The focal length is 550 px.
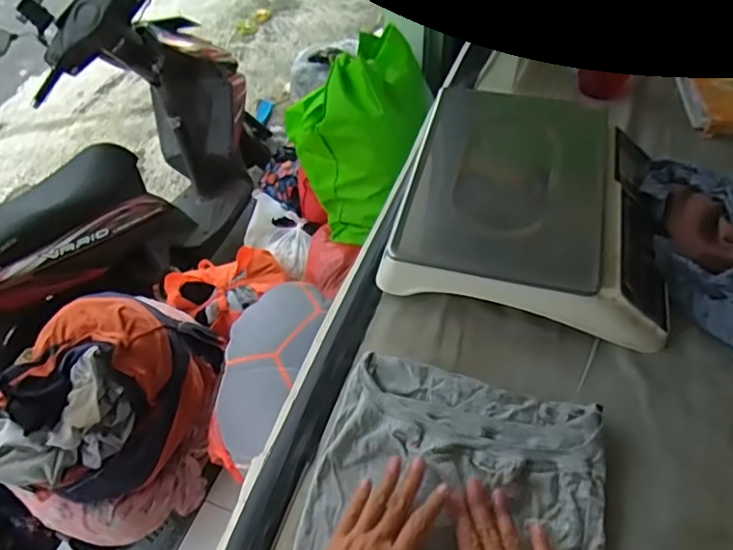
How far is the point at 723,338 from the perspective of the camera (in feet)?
1.987

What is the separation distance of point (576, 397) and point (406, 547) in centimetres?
25.1

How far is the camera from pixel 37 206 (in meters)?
1.559

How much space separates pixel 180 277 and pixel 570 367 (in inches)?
46.92

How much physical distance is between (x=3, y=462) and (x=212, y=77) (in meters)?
1.507

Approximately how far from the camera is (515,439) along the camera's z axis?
0.538m

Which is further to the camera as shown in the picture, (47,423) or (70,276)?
(70,276)

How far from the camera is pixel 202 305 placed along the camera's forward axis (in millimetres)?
1495

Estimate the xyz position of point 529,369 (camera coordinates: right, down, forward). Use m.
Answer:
(0.182, 0.105, 0.616)

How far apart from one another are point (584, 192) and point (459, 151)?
0.518ft

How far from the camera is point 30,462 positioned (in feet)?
3.355

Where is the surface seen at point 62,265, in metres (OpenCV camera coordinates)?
(-0.874, -0.026, 1.584)

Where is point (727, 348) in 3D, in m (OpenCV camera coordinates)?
(0.398, 0.081, 0.608)

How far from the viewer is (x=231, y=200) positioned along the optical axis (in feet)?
7.263

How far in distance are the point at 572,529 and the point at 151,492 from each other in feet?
3.044

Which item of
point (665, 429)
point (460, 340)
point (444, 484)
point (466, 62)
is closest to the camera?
point (444, 484)

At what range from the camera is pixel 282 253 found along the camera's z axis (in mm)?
1737

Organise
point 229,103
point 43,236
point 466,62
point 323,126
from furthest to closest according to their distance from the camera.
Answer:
1. point 229,103
2. point 43,236
3. point 323,126
4. point 466,62

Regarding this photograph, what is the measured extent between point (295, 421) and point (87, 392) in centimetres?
66.6

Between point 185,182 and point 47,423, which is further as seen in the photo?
point 185,182

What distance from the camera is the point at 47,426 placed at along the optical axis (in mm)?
1038

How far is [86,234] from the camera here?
5.317ft
